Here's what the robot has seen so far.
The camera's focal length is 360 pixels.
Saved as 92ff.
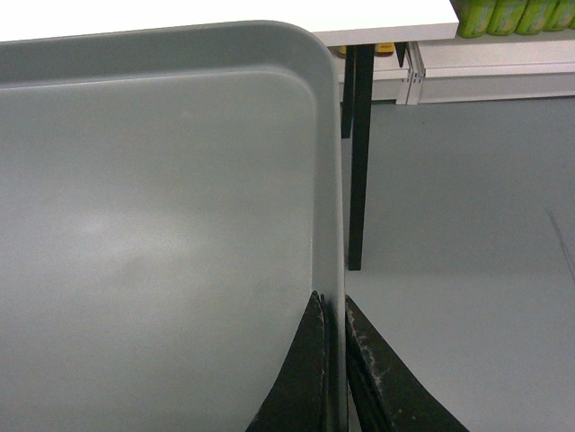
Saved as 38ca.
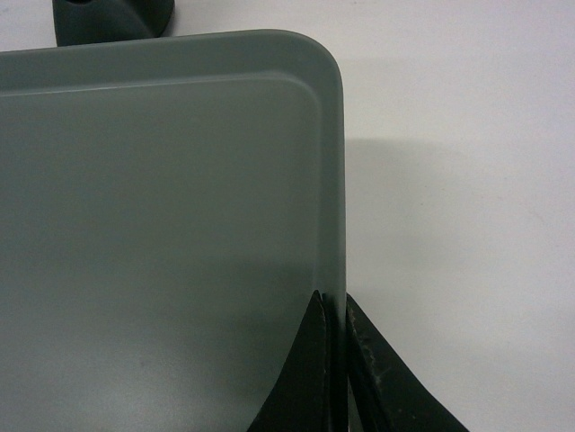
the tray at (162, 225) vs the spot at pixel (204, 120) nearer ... The tray at (162, 225).
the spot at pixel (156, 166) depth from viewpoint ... 13.8 centimeters.
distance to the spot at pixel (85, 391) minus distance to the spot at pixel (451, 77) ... -13.9 centimeters.
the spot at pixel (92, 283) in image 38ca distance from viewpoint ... 11.7 centimeters.
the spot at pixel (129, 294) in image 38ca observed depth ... 11.4 centimeters.
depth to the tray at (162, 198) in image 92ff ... 12.4 centimeters.
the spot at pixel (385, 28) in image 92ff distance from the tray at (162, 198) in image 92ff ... 40.8 centimeters.
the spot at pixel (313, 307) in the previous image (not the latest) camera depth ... 8.6 centimeters.
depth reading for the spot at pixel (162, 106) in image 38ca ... 15.2 centimeters.
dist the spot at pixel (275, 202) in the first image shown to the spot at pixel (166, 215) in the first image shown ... 3.7 centimeters.
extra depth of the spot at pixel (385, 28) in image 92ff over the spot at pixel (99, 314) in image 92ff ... 32.0 centimeters.
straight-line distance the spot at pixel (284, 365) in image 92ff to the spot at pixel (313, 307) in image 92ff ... 1.8 centimeters.
